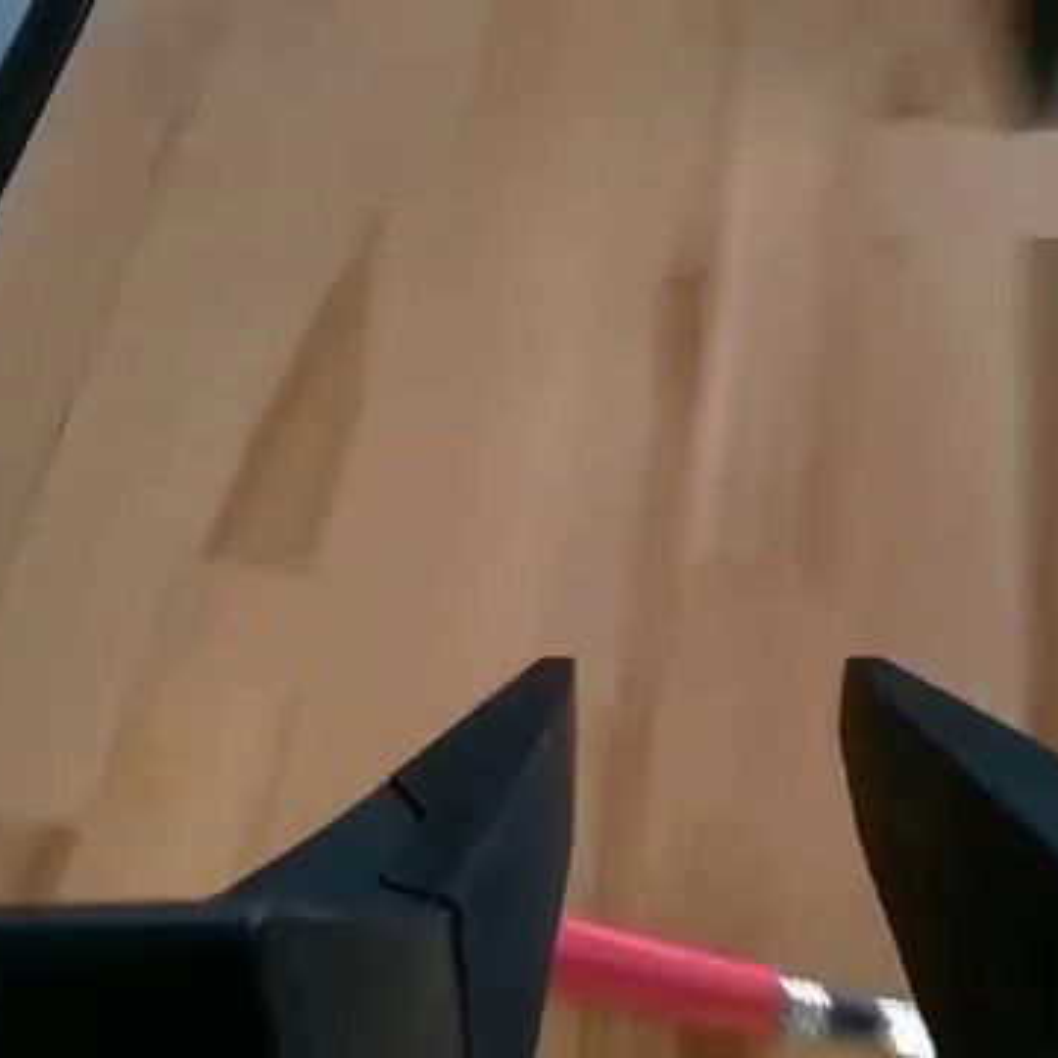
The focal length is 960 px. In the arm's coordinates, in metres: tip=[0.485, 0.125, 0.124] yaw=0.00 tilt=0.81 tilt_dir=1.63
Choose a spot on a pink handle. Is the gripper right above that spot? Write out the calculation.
Pink handle: pixel (659, 965)
Where the gripper would land: (714, 842)
Gap right in the image ≈ -0.012 m
Gap up in the image ≈ -0.026 m
Image right, in the arm's axes = (cos(yaw), sin(yaw)) = (cos(0.00), sin(0.00)) = (1.000, 0.000)
Image up, in the arm's axes = (-sin(yaw), cos(yaw)) = (0.000, 1.000)
Move = gap right × image right + gap up × image up = -0.012 × (1.000, 0.000) + (-0.026) × (0.000, 1.000) = (-0.012, -0.026) m
Target = tip + move = (0.485, 0.125) + (-0.012, -0.026) = (0.473, 0.099) m
Distance to move = √((-0.012)² + (-0.026)²) = 0.029 m
Lined up (within 0.02 m)? 0.029 ≥ 0.02, so no
